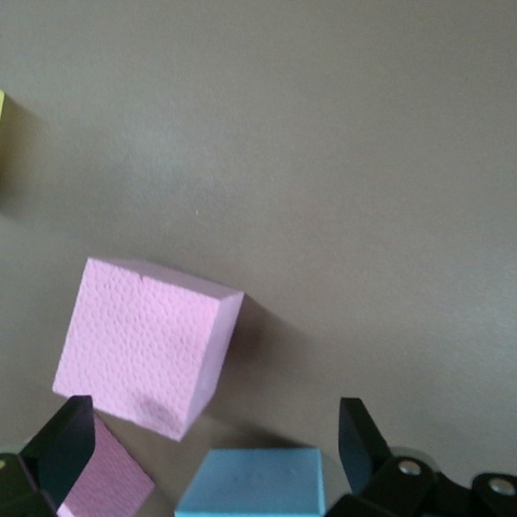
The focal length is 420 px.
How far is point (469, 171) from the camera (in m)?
0.206
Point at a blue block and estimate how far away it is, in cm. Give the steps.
Location: (254, 485)
Endpoints: (191, 481), (323, 481)
Span in pixels = 323 - 191 = 132 px
True span ≈ 6.1 cm
Distance = focal length · true span / span in pixels = 420 · 6.1 / 132 = 19.4 cm
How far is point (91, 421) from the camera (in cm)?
15.0
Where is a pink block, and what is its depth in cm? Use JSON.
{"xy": [148, 344], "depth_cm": 17.1}
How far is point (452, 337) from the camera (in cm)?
20.7
